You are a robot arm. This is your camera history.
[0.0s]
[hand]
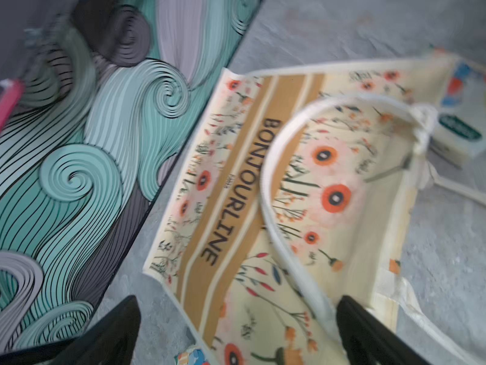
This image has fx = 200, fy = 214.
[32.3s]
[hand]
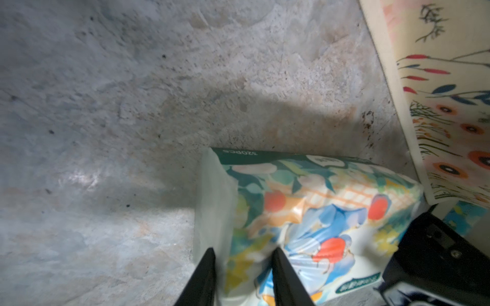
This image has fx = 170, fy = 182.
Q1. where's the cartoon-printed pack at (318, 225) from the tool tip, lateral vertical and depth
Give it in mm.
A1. right: 39 / up: 19 / forward: 1

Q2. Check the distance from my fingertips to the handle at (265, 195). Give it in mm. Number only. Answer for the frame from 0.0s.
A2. 161

